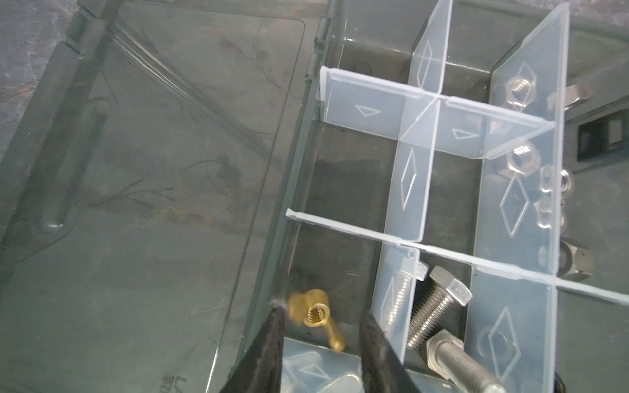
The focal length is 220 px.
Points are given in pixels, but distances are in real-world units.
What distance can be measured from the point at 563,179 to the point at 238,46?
0.836 ft

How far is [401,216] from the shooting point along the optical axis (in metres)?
0.126

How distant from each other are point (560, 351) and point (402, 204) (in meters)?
0.137

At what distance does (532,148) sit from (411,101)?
7.1 cm

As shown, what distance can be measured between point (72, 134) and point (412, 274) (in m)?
0.243

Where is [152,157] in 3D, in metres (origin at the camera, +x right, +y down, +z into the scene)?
(-0.122, -0.025, 0.159)

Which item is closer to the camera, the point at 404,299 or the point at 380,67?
the point at 404,299

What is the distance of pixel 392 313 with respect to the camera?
11.0cm

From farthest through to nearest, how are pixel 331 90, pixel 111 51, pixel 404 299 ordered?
1. pixel 111 51
2. pixel 331 90
3. pixel 404 299

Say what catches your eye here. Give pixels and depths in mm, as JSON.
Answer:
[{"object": "pale divider", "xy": [395, 298], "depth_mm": 111}, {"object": "lid", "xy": [153, 171], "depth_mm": 158}, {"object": "brass wing nut", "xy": [315, 315], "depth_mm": 137}]

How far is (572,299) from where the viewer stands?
0.143 metres

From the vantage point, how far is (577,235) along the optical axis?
0.149m

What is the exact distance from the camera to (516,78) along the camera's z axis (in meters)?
0.142

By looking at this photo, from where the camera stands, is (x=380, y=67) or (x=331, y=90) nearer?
(x=331, y=90)

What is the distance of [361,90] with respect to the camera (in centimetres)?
11.9

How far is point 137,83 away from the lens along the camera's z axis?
167 millimetres

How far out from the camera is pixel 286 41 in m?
0.174

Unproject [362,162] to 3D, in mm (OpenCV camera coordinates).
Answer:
(31, -21, 160)
